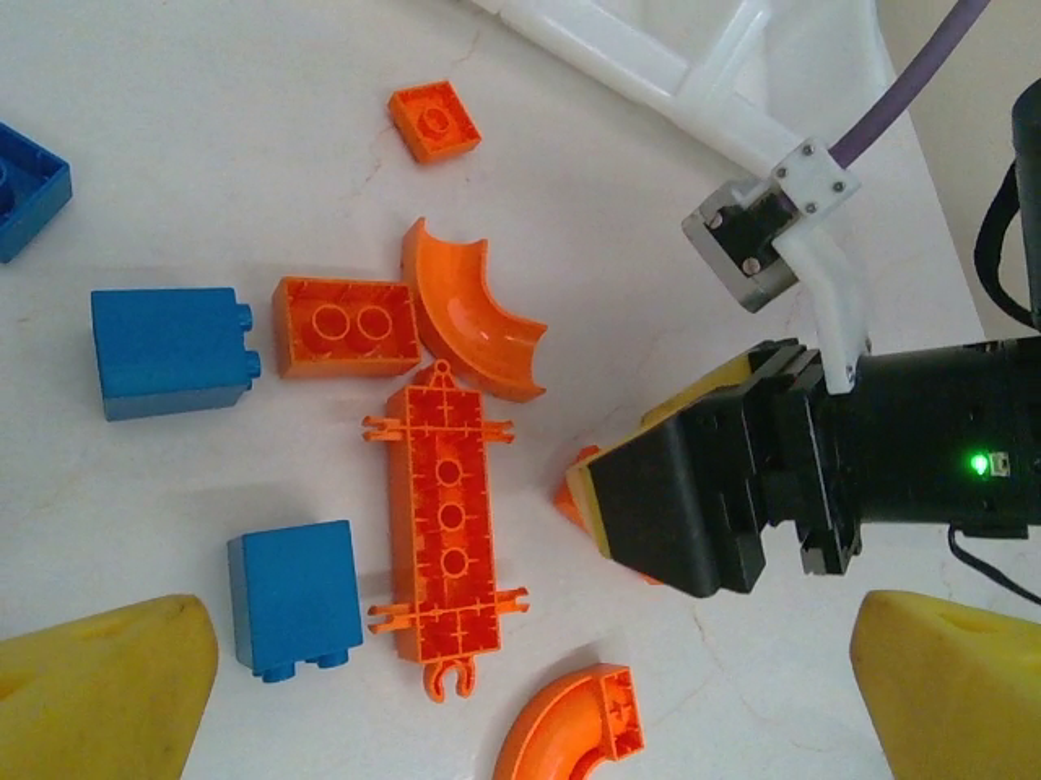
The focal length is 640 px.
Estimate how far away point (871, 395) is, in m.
0.19
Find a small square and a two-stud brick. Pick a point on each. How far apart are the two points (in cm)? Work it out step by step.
Small square: at (435, 122), depth ~ 29.1 cm
Two-stud brick: at (342, 325), depth ~ 23.1 cm
Difference in the image plane ~ 10.2 cm
Depth difference = 29.1 - 23.1 = 6.0 cm
Straight-line distance = sqrt(difference in the image plane**2 + depth difference**2) = sqrt(10.2**2 + 6.0**2) = 11.8 cm
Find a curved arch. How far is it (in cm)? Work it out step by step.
Location: (472, 309)
Edge pixels: (410, 228), (530, 400)
Apparent size = sqrt((530 - 410)**2 + (400 - 228)**2) = 210 px
Actual size ~ 8.7 cm
Depth = focal length * actual size / apparent size = 640 * 8.7 / 210 = 26.5 cm
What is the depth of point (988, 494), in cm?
17.9
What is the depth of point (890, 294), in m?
0.49
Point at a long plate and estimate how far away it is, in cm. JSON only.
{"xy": [443, 520], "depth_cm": 23.3}
